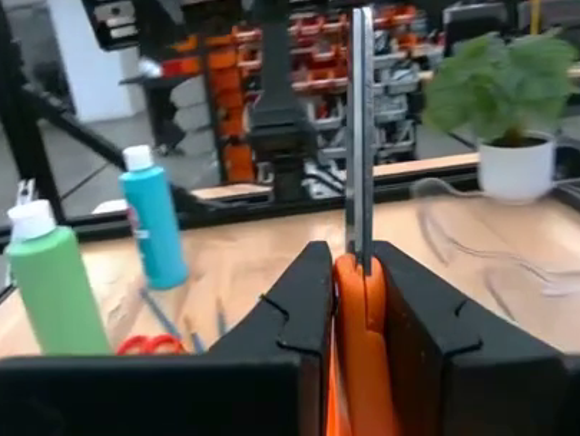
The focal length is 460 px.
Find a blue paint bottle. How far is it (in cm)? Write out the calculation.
Location: (143, 179)
Edge pixels: (135, 147), (170, 287)
Size in the image = sqrt((170 - 135)^2 + (287 - 147)^2) = 144 px
True size: about 16.6 cm
Distance = focal length * true size / size in the image = 460 * 16.6 / 144 = 53.0 cm
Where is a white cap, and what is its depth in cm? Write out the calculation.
Location: (32, 218)
Edge pixels: (26, 204), (35, 237)
Size in the image = sqrt((35 - 26)^2 + (237 - 204)^2) = 34 px
True size: about 2.6 cm
Distance = focal length * true size / size in the image = 460 * 2.6 / 34 = 35.2 cm
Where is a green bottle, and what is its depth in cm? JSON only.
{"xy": [45, 254], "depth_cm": 34.2}
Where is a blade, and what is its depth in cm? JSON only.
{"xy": [360, 121], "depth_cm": 9.5}
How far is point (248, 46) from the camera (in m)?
2.37
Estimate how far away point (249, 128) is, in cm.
66.4
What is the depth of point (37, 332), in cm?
36.1
